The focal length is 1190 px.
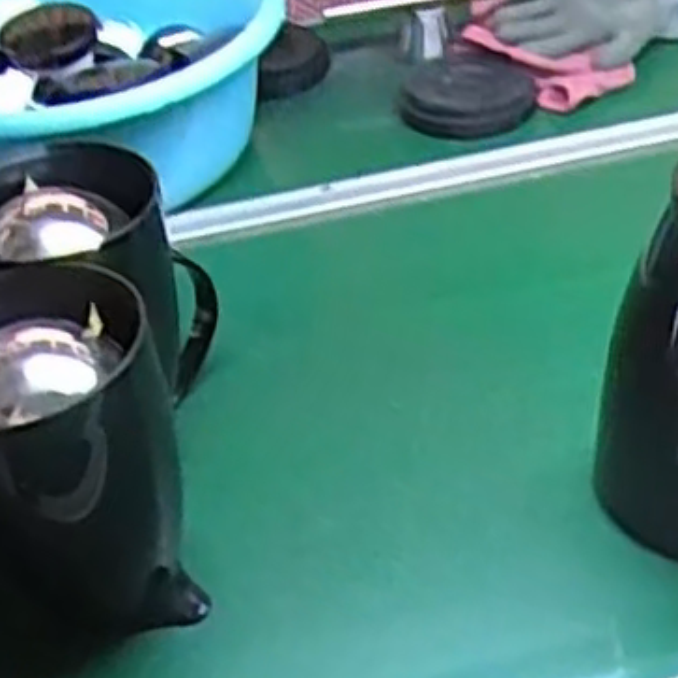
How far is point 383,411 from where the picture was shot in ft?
2.613

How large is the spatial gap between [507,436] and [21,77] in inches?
17.29

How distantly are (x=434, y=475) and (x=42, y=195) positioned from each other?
294 mm

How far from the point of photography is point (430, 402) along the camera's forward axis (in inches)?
31.59

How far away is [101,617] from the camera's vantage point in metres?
0.639

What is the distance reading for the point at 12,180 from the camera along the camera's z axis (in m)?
0.709

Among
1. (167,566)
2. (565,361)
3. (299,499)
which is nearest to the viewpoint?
(167,566)

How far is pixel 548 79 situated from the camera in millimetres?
1045

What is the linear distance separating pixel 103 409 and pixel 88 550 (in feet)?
0.319

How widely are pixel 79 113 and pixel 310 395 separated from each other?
26.1 cm

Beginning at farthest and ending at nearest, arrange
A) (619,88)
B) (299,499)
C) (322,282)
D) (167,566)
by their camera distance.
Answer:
(619,88)
(322,282)
(299,499)
(167,566)

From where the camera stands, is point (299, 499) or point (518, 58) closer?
point (299, 499)

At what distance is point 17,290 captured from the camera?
0.593 meters

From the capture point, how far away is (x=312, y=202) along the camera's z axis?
96.5 cm

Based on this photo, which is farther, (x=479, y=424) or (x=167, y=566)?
(x=479, y=424)

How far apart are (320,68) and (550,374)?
469 millimetres

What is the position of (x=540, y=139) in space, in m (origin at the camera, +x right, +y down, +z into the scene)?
(0.175, -0.173, 1.055)

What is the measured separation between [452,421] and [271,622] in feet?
0.689

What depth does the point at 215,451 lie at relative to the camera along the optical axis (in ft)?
2.450

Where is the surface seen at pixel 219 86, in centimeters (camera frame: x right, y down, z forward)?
(-9.5, -19.9, 95.9)

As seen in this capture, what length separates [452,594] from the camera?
2.176 feet

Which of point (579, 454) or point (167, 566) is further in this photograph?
point (579, 454)

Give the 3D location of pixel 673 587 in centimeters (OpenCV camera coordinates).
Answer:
(18.7, 13.9, 66.1)
